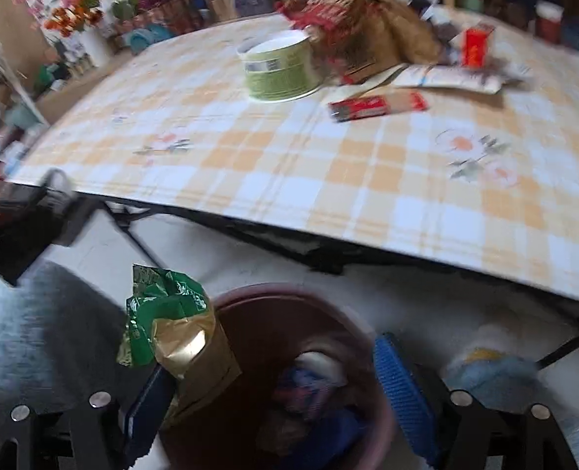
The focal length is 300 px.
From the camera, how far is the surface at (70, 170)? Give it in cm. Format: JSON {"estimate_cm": 31.9}
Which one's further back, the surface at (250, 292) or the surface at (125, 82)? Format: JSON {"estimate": "surface at (125, 82)"}
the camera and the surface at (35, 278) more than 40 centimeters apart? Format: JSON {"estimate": false}
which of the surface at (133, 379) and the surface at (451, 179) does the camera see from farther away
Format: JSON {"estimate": "surface at (451, 179)"}
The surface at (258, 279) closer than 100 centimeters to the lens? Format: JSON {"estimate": true}
